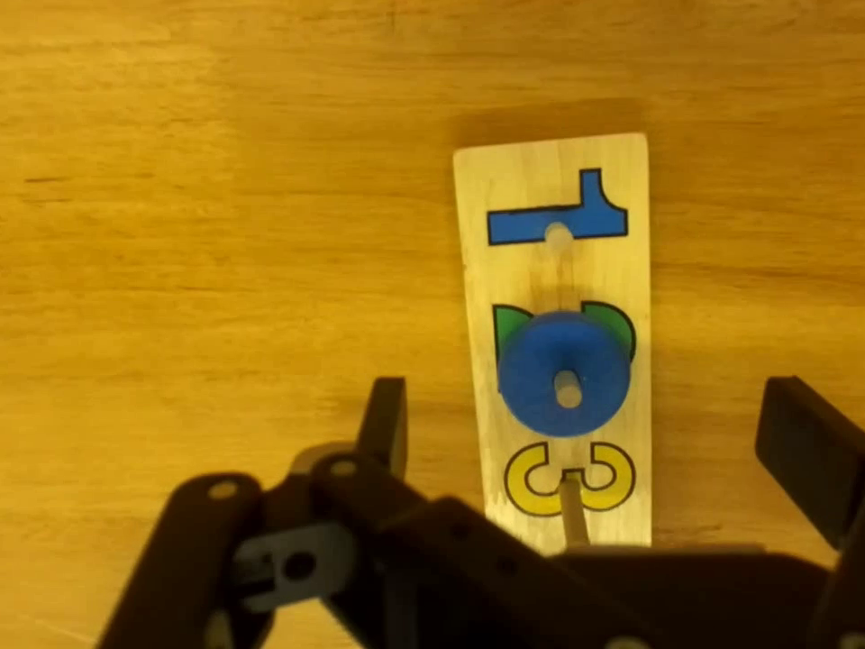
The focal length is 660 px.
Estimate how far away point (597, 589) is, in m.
0.079
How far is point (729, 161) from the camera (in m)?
0.188
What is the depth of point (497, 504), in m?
0.217
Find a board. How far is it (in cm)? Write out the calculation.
Position in the image: (533, 186)
Edge pixels: (549, 141), (577, 471)
Apparent size = √((577 - 549)² + (471 - 141)²) = 331 px
Physical size ≈ 10.2 cm
Depth = focal length · physical size / apparent size = 660 · 10.2 / 331 = 20.3 cm
